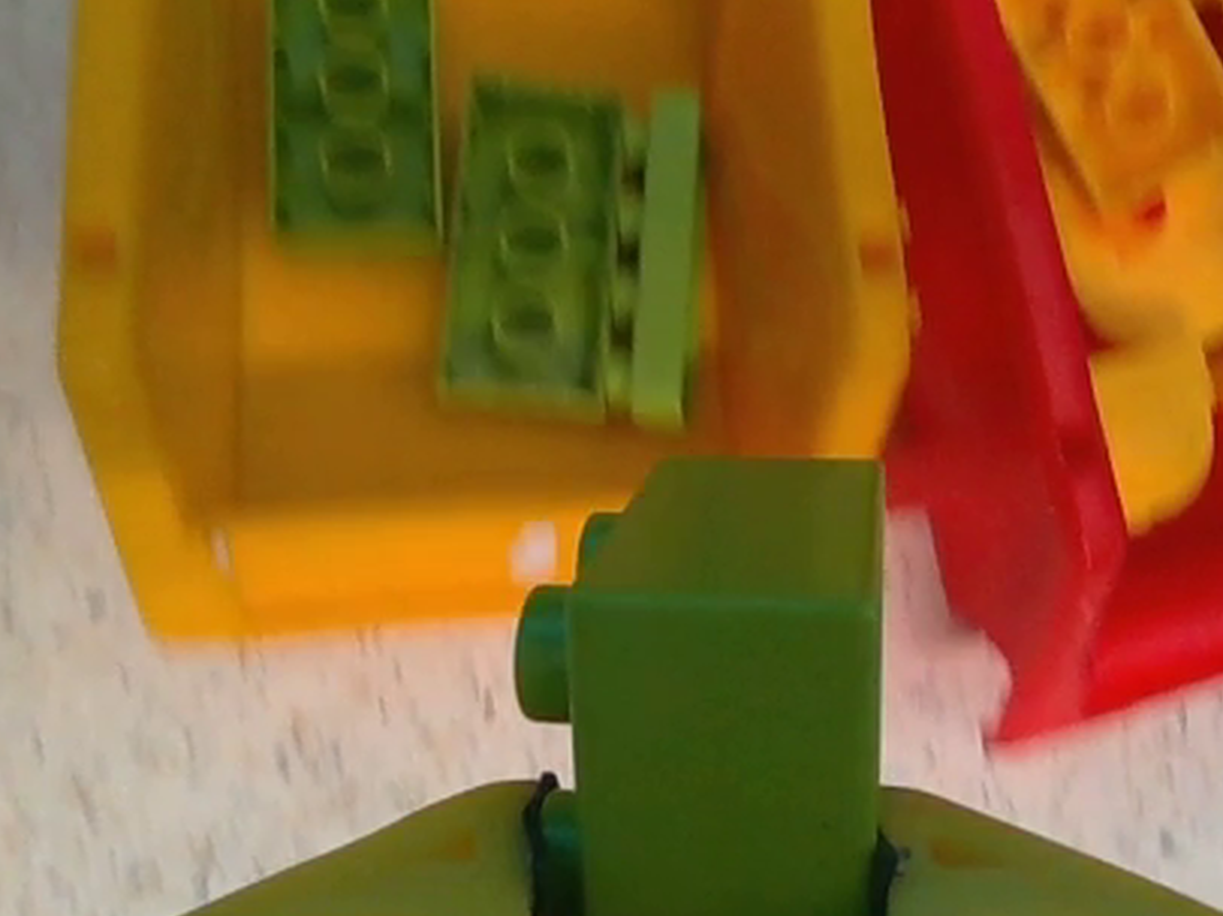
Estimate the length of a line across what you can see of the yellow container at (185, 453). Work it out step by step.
Real size ≈ 12.0 cm
Edges: (67, 171), (890, 171)
Apparent size = 890 - 67 = 823 px
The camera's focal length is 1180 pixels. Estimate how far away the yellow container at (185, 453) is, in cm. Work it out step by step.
Distance = focal length · real size / apparent size = 1180 · 12.0 / 823 = 17.2 cm
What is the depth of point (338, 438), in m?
0.232
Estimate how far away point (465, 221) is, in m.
0.224
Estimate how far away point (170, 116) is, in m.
0.177
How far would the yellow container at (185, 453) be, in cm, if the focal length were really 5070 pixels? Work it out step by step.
Distance = focal length · real size / apparent size = 5070 · 12.0 / 823 = 73.9 cm
